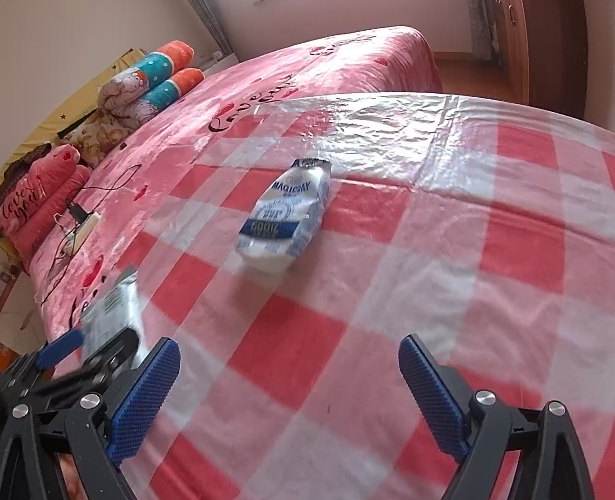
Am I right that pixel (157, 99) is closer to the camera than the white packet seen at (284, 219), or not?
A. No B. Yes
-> A
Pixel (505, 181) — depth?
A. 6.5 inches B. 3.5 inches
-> A
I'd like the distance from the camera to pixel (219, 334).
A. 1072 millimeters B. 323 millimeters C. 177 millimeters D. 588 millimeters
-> C
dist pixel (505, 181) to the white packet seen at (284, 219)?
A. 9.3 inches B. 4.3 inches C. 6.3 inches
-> C
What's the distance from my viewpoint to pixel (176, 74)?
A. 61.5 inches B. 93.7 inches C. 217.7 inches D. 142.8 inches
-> A
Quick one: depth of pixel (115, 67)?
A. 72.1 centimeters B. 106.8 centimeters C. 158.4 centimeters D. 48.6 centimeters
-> C
